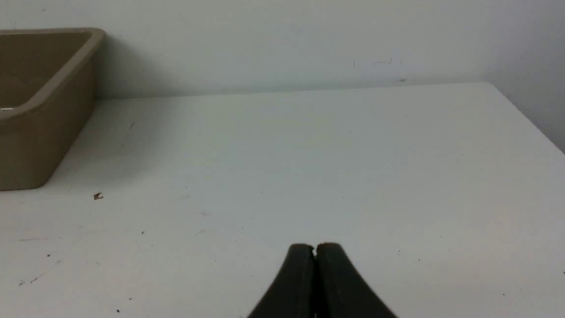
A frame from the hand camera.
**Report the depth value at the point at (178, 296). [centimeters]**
Approx. 31.2 centimeters.

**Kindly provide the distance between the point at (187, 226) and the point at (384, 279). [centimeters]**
Approx. 16.5 centimeters.

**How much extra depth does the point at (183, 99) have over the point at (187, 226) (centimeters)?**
Approx. 20.3 centimeters.

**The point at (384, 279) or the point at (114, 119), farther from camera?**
The point at (114, 119).

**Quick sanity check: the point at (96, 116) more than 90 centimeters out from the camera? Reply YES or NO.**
NO.

